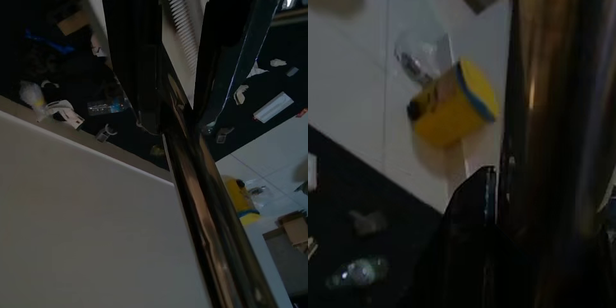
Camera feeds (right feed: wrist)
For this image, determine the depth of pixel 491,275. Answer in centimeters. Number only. 7.2
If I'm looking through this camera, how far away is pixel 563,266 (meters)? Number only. 0.077
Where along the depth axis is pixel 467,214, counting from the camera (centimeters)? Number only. 7.9
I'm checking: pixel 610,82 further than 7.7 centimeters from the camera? no
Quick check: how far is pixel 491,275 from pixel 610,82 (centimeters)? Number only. 3.1
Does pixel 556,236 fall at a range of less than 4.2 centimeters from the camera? no
